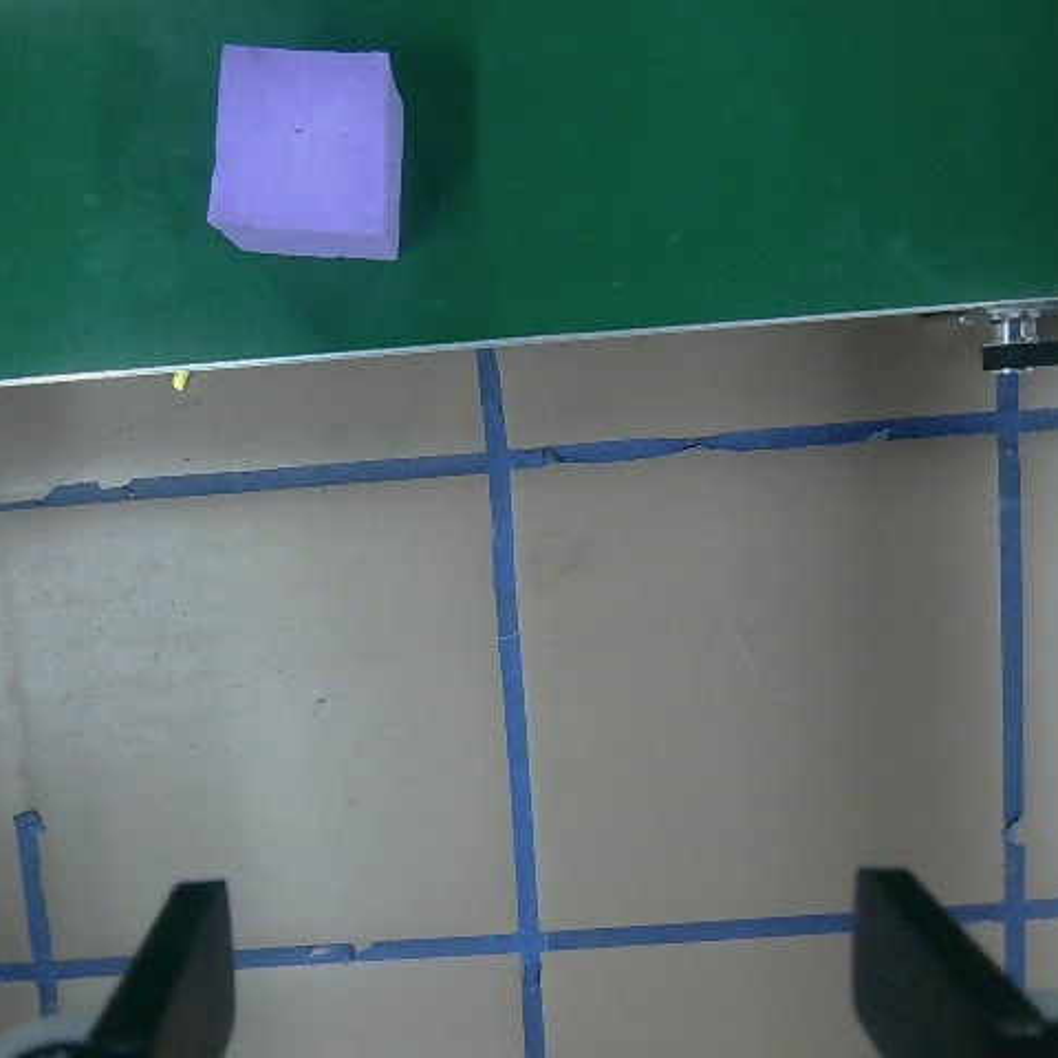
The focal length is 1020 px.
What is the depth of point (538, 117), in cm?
39.5
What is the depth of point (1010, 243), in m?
0.394
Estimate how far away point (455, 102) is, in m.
0.396
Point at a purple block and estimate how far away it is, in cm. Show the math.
Location: (307, 155)
Edges: (302, 257), (312, 52)
Apparent size = √((312 - 302)² + (257 - 52)²) = 205 px
Physical size ≈ 7.0 cm
Distance from the camera = focal length × physical size / apparent size = 1020 × 7.0 / 205 = 34.8 cm
